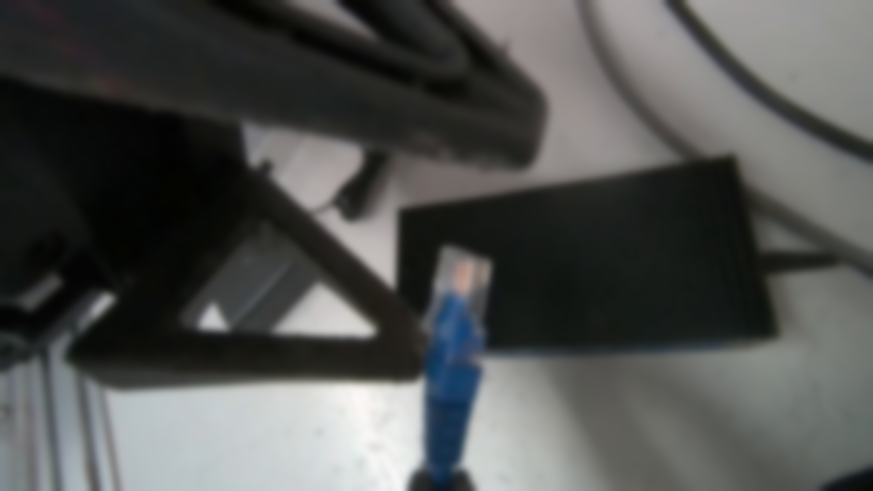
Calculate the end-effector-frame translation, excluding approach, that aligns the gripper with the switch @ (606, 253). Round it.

7 centimeters to the right, 2 centimeters up

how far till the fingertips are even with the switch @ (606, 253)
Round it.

~7 centimeters

